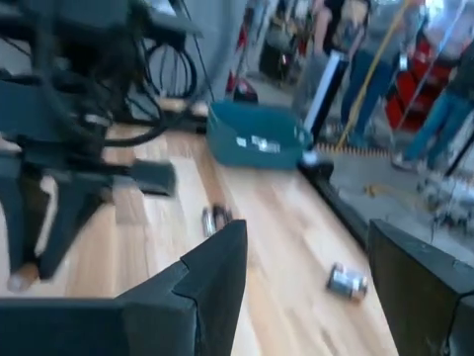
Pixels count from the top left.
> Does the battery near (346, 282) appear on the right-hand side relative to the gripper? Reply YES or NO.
YES
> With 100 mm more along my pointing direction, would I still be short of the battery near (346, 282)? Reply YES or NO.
YES
